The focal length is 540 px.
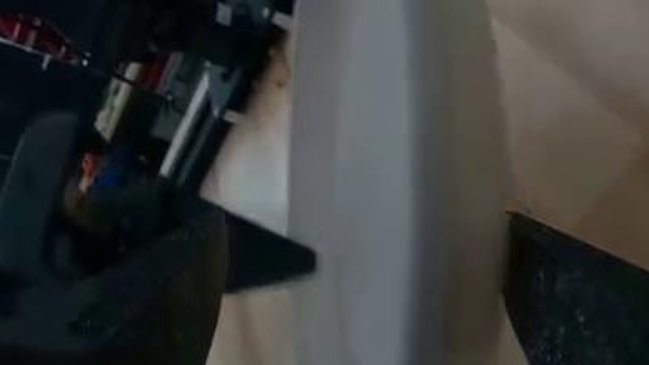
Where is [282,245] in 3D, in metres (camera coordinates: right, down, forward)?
(-0.019, 0.028, 0.244)

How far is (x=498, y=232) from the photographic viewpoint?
0.10 meters

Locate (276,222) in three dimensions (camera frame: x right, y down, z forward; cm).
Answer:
(-3.5, 2.8, 39.2)

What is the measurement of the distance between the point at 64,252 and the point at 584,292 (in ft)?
0.56

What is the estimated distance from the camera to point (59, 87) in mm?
3827

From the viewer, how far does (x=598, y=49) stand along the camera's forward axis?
19.1cm

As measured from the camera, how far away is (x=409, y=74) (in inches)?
3.57

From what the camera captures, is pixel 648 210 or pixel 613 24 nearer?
pixel 648 210

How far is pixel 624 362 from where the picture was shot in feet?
0.23

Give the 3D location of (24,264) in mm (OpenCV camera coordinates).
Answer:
(-91, 25, 164)

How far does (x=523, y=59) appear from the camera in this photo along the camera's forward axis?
0.22 metres

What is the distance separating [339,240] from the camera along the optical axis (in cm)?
22.9

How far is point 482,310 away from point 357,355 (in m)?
0.10

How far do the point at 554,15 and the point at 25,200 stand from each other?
8.05 inches

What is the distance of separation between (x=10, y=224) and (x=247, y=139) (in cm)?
32.7

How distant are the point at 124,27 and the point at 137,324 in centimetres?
42.2

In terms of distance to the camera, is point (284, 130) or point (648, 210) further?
point (284, 130)

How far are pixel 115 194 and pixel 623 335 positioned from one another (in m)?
0.21

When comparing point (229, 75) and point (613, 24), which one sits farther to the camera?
point (229, 75)

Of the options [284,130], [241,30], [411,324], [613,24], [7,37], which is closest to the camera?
[411,324]

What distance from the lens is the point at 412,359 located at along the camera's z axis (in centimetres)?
9.5

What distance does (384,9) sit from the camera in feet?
0.61

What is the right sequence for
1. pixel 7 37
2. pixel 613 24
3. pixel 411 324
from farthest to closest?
pixel 7 37
pixel 613 24
pixel 411 324
